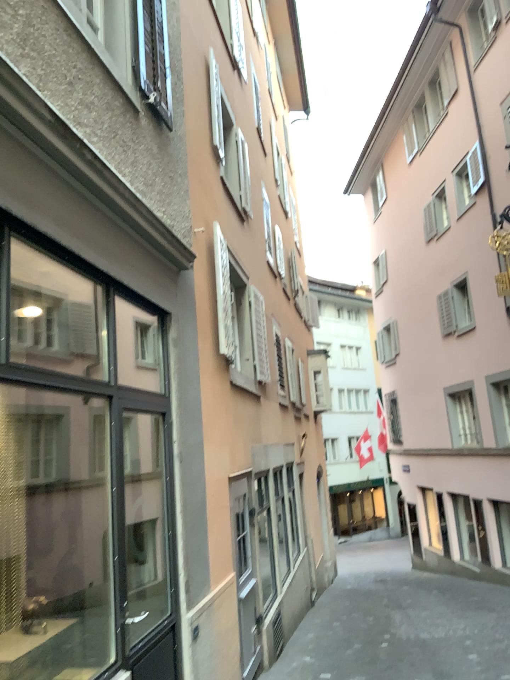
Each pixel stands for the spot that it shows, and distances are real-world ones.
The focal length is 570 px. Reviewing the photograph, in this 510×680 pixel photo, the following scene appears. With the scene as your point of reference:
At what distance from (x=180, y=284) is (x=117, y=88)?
1.55 m

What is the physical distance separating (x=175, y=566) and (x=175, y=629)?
428 millimetres

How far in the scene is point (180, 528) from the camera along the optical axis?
432 cm

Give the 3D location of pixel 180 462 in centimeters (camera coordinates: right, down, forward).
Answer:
(-60, 99, 453)

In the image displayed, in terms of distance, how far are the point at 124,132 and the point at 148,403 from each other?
1.88 meters

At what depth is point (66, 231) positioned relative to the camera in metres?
3.01

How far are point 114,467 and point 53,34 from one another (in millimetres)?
2378

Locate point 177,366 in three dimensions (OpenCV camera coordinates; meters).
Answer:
(-0.65, 0.24, 4.72)

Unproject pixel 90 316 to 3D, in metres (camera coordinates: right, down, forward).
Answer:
(-0.98, -0.13, 3.36)

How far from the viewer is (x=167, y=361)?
461 centimetres

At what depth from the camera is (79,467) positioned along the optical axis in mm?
4781

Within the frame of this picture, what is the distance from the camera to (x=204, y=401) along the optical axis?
4.82 m

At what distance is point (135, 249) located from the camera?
3.95 m

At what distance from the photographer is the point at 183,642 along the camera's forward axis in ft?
13.3

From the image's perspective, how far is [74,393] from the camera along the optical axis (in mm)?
2982

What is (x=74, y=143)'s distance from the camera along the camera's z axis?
2912 mm
